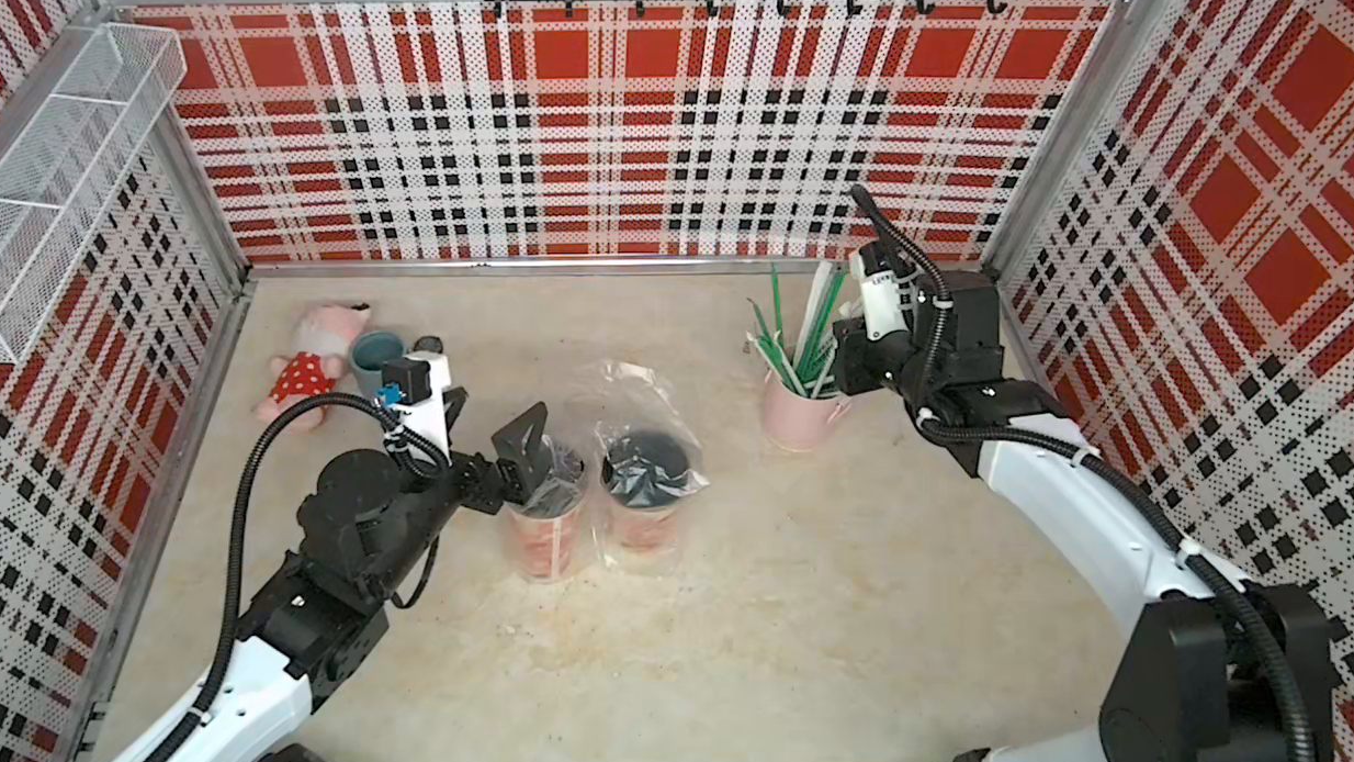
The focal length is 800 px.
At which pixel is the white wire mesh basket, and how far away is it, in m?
(35, 194), 0.775 m
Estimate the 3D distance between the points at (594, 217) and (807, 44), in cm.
40.0
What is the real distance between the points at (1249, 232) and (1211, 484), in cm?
26.7
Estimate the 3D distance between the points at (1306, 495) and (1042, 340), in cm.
45.1
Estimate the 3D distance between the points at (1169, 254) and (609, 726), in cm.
81.2
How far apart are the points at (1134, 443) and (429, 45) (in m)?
0.992
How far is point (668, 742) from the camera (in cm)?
81.4
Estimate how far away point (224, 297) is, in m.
1.262
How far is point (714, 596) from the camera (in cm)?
90.9
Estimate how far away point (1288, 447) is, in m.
0.762
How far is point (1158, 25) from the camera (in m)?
0.927
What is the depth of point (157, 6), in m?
0.950
